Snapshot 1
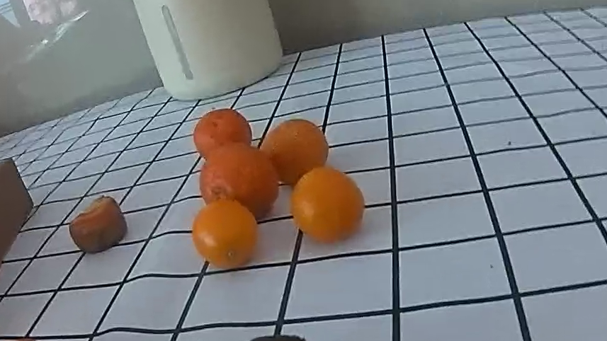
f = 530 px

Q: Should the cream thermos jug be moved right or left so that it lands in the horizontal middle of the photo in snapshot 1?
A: right
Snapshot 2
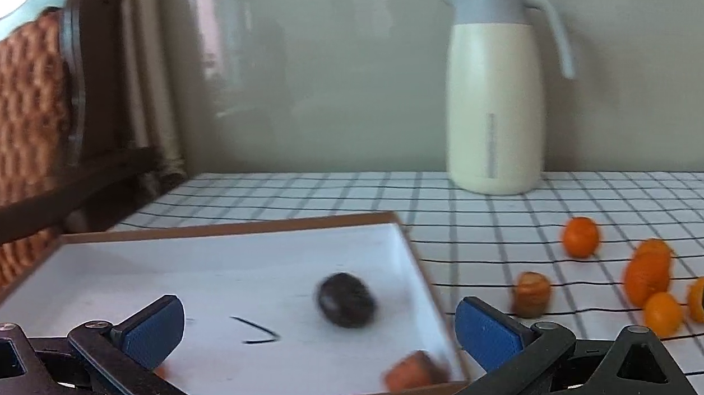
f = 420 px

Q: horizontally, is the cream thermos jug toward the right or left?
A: right
